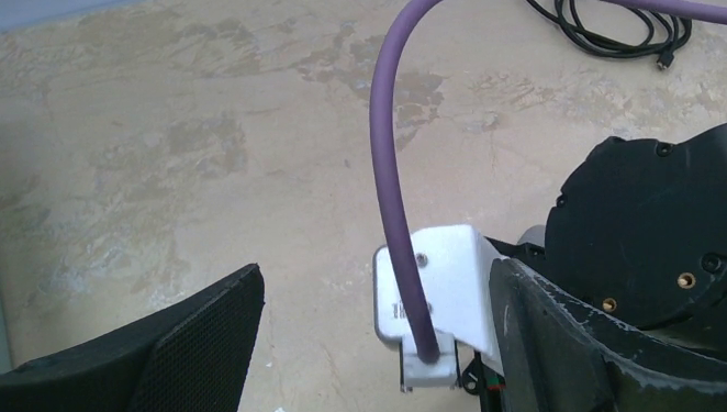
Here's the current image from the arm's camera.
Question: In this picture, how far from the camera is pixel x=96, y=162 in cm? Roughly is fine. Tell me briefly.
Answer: About 48 centimeters.

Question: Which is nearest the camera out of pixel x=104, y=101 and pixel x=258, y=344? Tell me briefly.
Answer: Pixel x=258, y=344 is in front.

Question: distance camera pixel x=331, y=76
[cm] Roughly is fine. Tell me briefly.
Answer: Roughly 53 centimeters from the viewpoint.

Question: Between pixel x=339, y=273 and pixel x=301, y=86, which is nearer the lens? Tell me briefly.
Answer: That would be pixel x=339, y=273.

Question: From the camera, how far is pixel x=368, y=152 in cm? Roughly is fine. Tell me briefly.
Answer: Somewhere near 48 centimeters.

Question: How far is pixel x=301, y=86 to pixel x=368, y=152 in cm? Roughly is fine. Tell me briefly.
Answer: About 12 centimeters apart.

